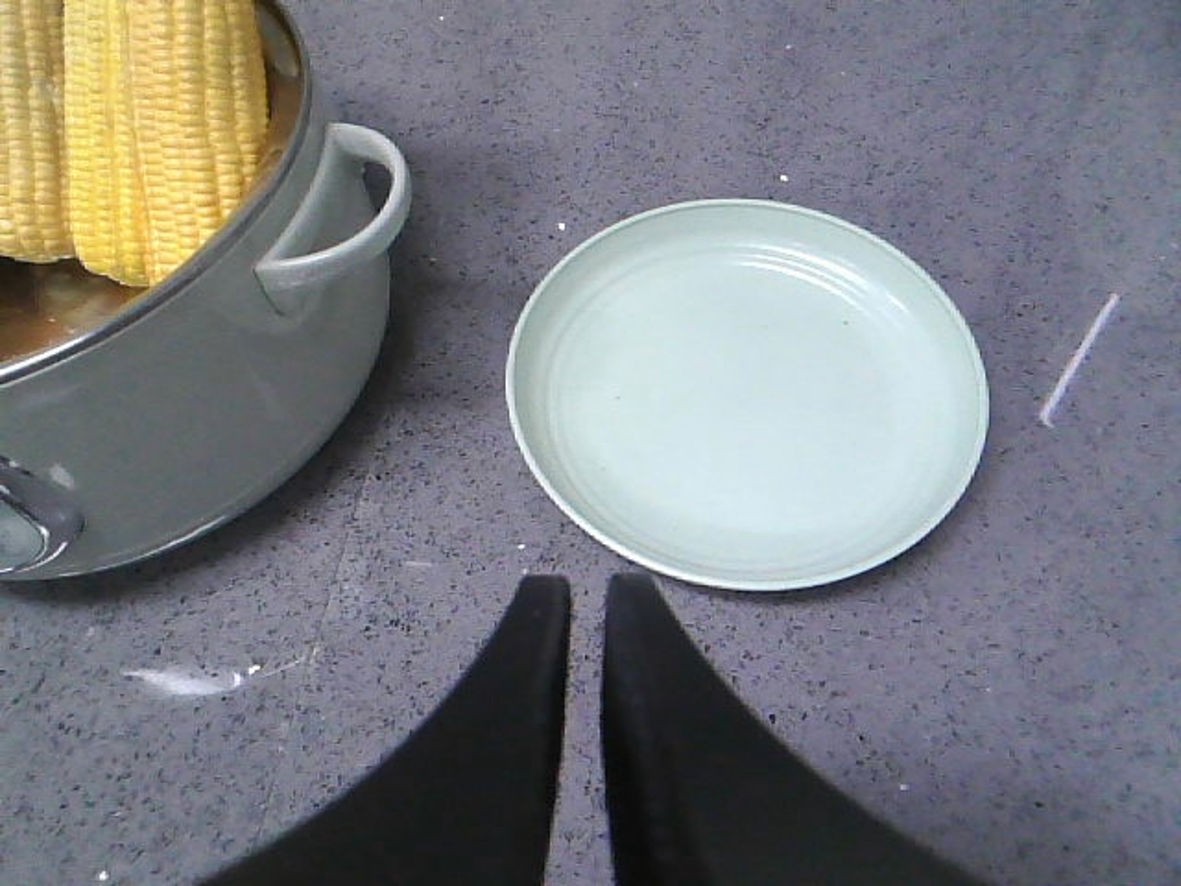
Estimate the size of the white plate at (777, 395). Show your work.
Real size ≈ 19.5 cm
Opposite edges: (508, 395), (986, 395)
Size in the image = 986 - 508 = 478 px
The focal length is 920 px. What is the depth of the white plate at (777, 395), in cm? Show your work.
Distance from the camera = focal length · real size / size in the image = 920 · 19.5 / 478 = 37.5 cm
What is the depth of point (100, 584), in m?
0.374
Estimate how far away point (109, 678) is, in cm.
35.3
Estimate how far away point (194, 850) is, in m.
0.319
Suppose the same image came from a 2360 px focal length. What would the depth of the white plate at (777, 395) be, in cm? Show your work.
Distance from the camera = focal length · real size / size in the image = 2360 · 19.5 / 478 = 96.3 cm
